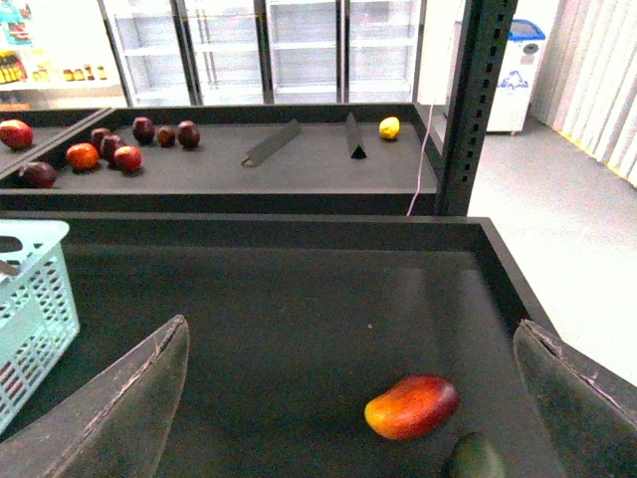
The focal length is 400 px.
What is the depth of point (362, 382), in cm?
55.0
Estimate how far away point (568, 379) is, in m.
0.080
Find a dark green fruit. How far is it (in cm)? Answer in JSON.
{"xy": [477, 459], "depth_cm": 41.3}
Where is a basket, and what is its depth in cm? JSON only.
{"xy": [35, 300], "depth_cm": 52.4}
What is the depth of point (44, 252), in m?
0.519
